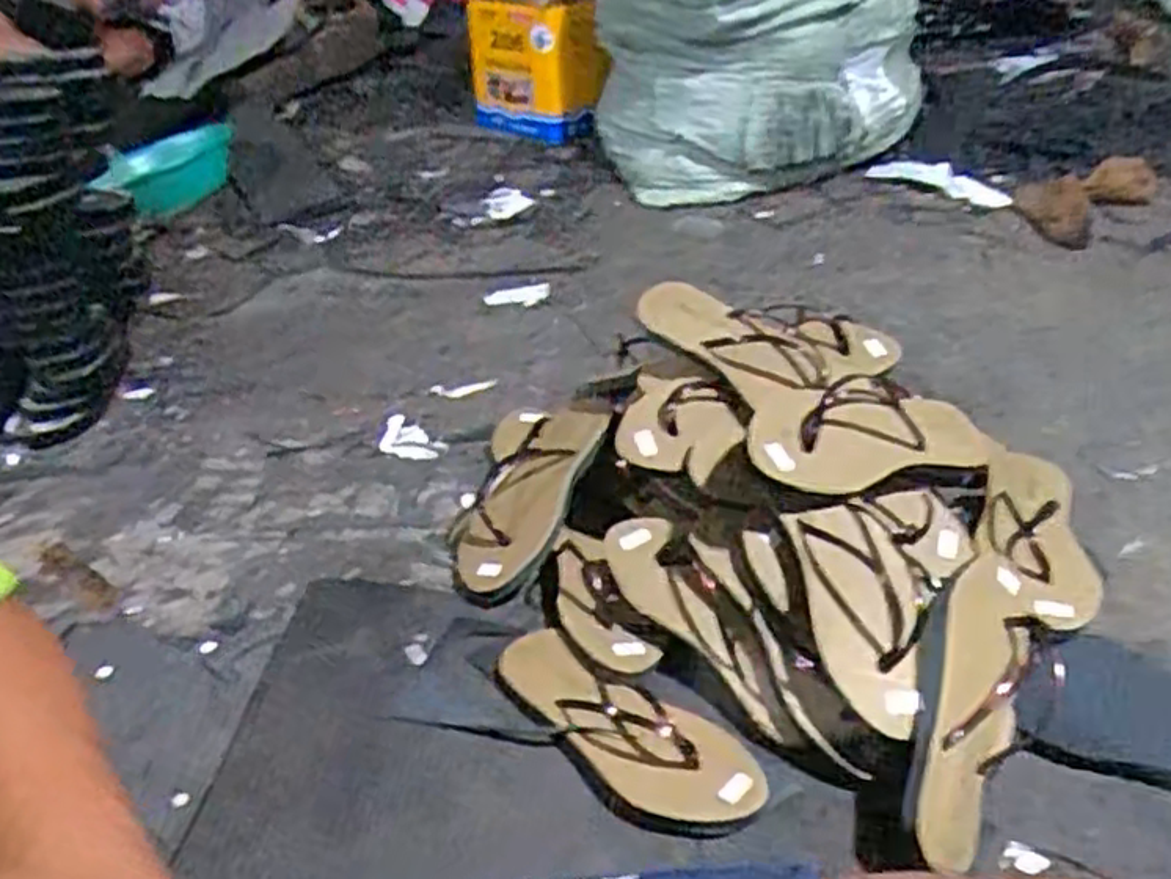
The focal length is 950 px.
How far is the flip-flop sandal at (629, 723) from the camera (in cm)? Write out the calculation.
Edge pixels: (497, 659), (759, 812)
True size ~ 23.4 cm
Size in the image = sqrt((759 - 497)**2 + (812 - 659)**2) = 303 px
Depth = focal length * true size / size in the image = 950 * 23.4 / 303 = 73.4 cm
